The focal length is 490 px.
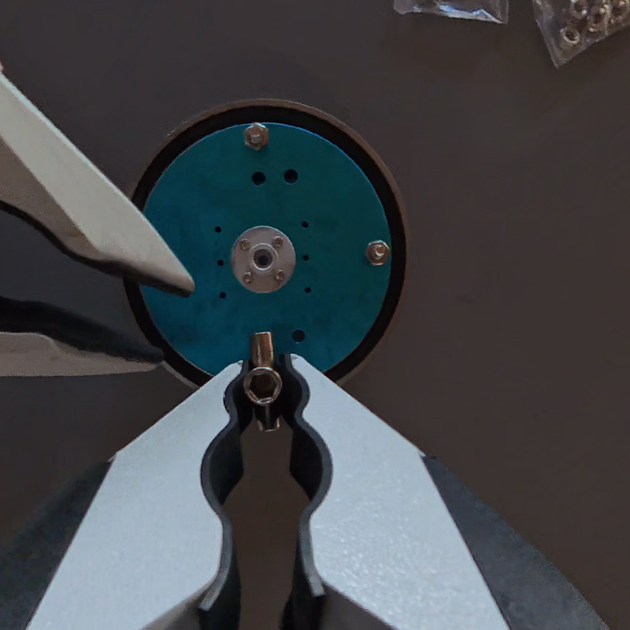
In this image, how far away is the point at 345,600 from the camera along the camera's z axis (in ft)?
0.206

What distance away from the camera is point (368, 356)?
16.1cm

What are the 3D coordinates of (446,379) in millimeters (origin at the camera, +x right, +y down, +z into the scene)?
(49, 27, 192)

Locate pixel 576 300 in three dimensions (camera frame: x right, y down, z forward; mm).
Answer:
(96, -2, 197)

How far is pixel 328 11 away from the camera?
0.629 feet

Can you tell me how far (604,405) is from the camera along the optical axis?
0.197 m

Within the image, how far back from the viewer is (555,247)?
196mm

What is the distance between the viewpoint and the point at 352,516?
3.10 inches

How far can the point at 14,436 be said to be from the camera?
176 millimetres

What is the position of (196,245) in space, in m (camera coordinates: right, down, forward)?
(-0.037, -0.019, 0.151)

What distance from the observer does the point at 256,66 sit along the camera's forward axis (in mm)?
189

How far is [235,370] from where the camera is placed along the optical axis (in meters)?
0.123

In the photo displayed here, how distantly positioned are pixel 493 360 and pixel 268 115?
0.385 feet
